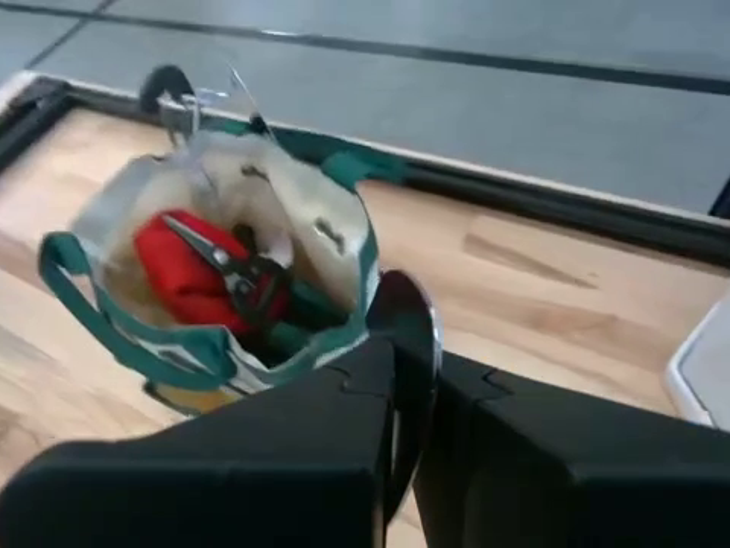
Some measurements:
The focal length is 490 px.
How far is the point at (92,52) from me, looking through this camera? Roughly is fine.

258 cm.

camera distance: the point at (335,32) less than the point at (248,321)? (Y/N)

N.

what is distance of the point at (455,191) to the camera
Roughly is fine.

43 cm.

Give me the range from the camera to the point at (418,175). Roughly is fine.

43 cm.

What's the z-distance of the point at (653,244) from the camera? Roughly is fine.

37 cm.

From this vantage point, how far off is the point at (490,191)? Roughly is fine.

41 cm.

